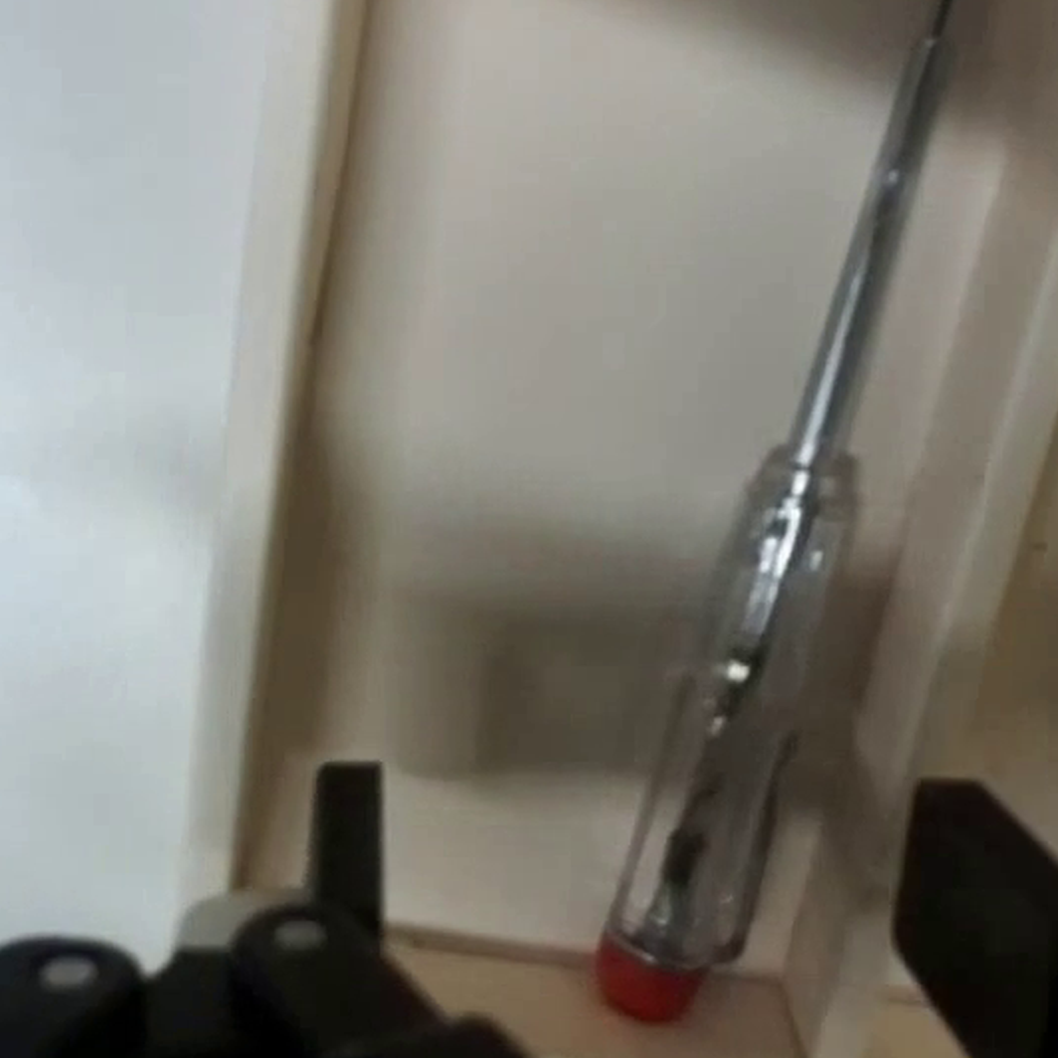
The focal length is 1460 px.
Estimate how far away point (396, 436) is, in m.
0.189
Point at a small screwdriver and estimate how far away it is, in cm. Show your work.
Position in the image: (760, 643)
Endpoints: (648, 1021), (942, 67)
Apparent span = √((942 - 648)² + (1021 - 67)²) = 998 px
Physical span ≈ 13.0 cm
Distance from the camera = focal length · physical span / apparent span = 1460 · 13.0 / 998 = 19.0 cm
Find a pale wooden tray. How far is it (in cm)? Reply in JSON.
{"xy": [259, 561], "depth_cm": 18.1}
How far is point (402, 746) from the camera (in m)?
0.204
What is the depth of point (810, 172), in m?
0.180
